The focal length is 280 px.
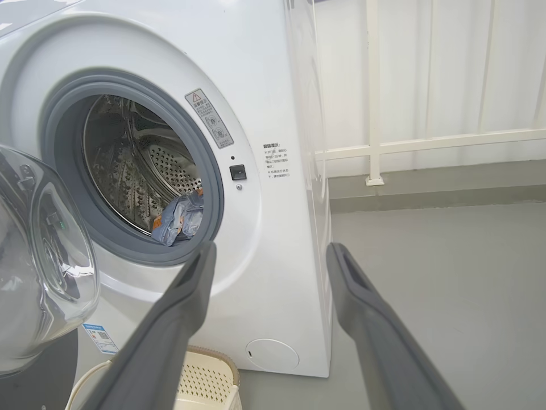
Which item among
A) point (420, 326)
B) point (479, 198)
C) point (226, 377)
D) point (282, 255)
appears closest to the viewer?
point (282, 255)

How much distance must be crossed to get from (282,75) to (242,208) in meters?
0.19

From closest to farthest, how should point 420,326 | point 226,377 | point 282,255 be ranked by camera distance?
point 282,255
point 226,377
point 420,326

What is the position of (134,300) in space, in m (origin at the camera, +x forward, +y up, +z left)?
(0.552, -0.199, 0.289)

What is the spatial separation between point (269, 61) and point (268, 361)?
53.7 cm

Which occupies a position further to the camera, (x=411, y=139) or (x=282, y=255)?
(x=411, y=139)

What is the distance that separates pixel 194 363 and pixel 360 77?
46.21 inches

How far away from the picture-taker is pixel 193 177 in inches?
33.14

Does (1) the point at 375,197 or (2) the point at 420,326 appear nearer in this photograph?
(2) the point at 420,326

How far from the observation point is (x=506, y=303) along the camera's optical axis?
26.29 inches

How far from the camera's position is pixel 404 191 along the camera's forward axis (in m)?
1.19

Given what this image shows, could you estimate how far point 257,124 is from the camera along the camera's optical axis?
35.4 cm

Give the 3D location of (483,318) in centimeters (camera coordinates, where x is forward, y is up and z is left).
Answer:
(64.3, -26.7, -49.9)

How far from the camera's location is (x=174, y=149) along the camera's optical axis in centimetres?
81.0

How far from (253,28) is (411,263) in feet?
2.67

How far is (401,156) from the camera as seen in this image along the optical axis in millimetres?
1331

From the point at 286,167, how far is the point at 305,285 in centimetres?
19.9

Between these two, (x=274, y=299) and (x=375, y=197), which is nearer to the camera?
(x=274, y=299)

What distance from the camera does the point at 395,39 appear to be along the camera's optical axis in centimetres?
110.6

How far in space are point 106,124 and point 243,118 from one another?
50.5cm

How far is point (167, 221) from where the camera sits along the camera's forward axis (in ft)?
1.92

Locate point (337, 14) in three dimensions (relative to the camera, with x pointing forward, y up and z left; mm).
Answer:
(1142, 744, -250)

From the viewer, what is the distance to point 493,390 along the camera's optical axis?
488 millimetres
